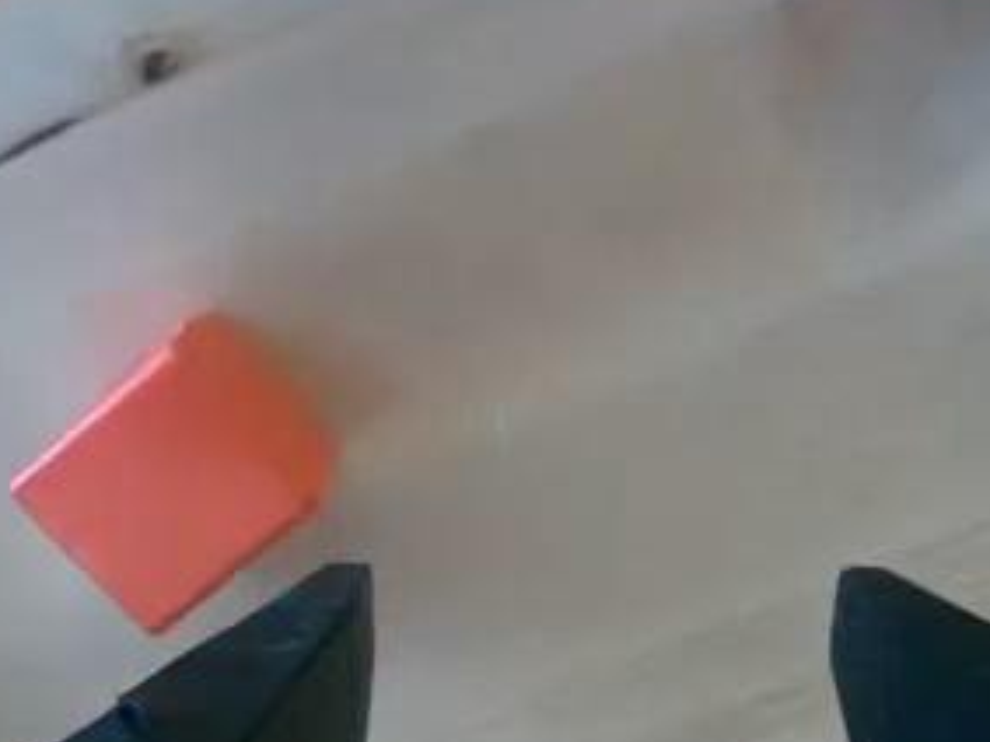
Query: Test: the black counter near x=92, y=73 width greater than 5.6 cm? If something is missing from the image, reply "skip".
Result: skip
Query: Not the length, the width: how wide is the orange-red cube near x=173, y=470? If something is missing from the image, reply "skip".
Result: Something like 2.8 cm.
